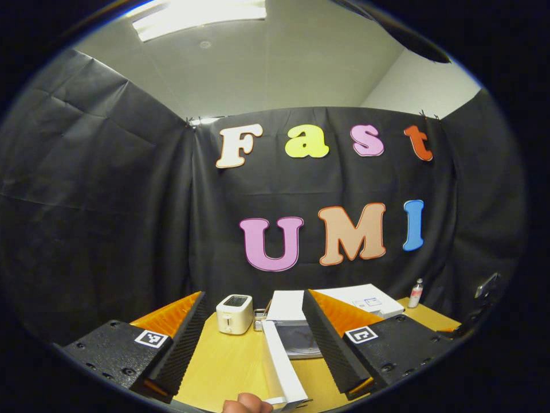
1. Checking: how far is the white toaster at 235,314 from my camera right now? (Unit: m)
~0.561 m
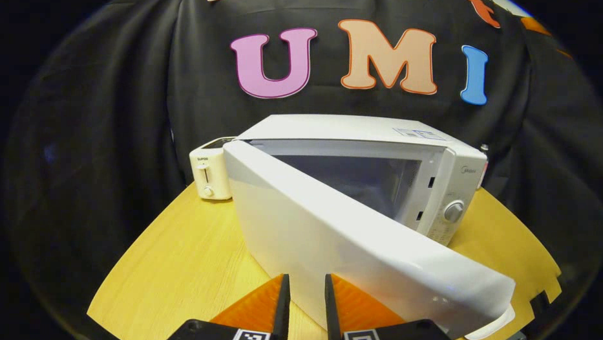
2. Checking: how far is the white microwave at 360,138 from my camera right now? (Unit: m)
~0.275 m
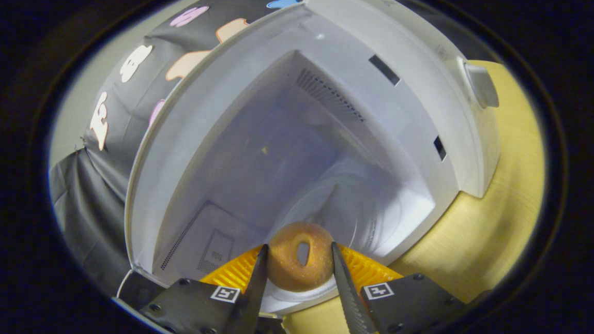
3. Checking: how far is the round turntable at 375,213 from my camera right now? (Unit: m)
~0.177 m
